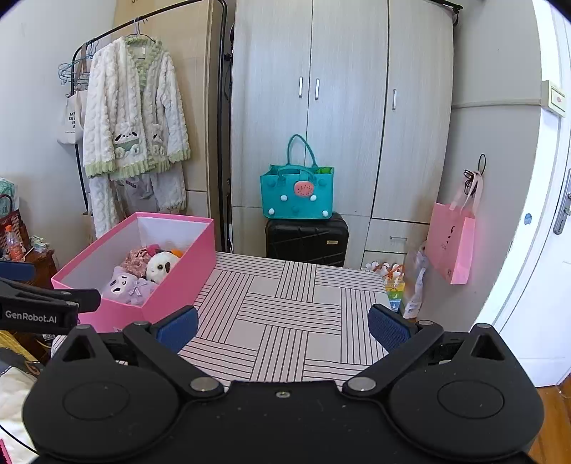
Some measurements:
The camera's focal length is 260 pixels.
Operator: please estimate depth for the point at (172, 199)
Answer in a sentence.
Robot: The estimated depth of the point at (172, 199) from the camera is 134.8 cm.
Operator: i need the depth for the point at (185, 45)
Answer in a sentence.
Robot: The distance from the camera to the point at (185, 45) is 102.2 cm.
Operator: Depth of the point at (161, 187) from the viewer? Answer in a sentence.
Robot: Looking through the camera, the point at (161, 187) is about 130.1 cm away.
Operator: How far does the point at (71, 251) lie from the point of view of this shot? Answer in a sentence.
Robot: The camera sees the point at (71, 251) at a depth of 127.5 cm.
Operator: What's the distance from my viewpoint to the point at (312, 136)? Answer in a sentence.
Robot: From where the picture was taken, the point at (312, 136) is about 112.3 cm away.
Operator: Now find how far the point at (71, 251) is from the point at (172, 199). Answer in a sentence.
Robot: Taking depth into account, the point at (172, 199) and the point at (71, 251) are 77.4 cm apart.
